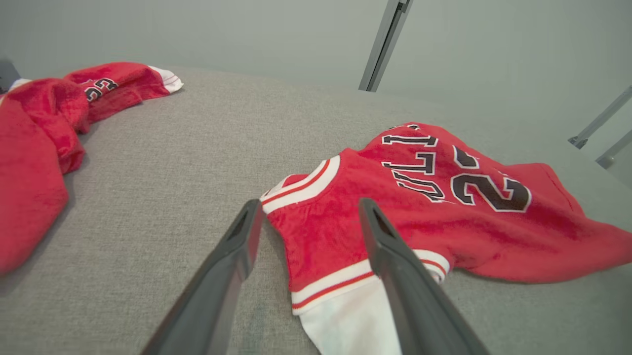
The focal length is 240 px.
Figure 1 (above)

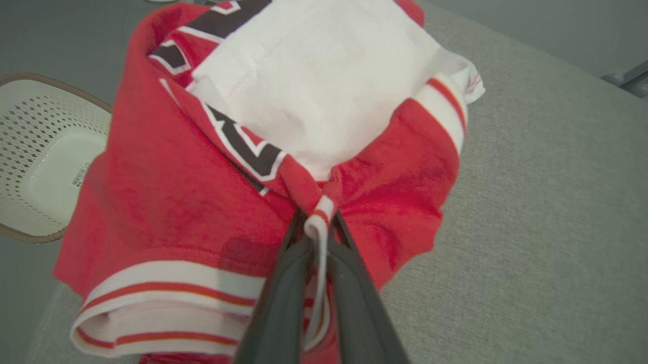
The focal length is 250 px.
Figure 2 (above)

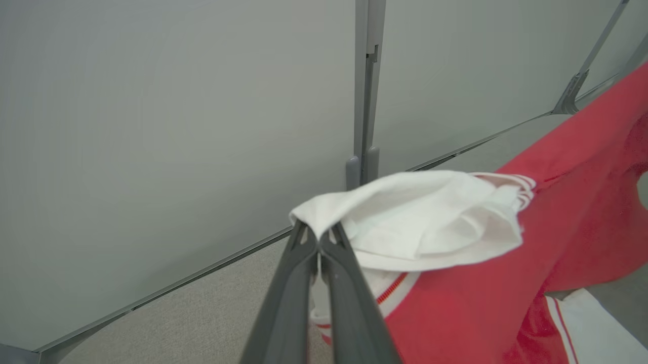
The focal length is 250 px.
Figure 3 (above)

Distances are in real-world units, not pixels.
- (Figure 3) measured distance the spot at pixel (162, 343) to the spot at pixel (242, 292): 4.2 inches
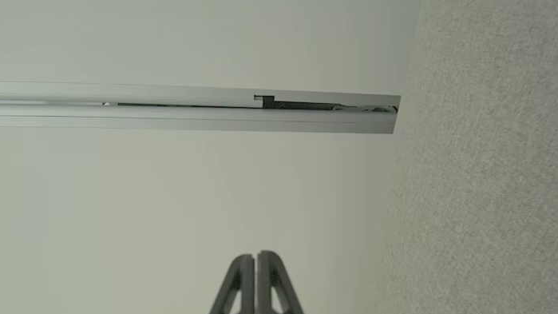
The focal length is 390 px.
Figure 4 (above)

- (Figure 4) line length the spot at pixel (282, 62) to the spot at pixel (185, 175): 10.2 inches
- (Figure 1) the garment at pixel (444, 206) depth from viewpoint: 8.6 inches
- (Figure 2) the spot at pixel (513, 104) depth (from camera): 8.8 inches
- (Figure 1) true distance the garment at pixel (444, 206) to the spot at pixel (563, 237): 6.3 inches
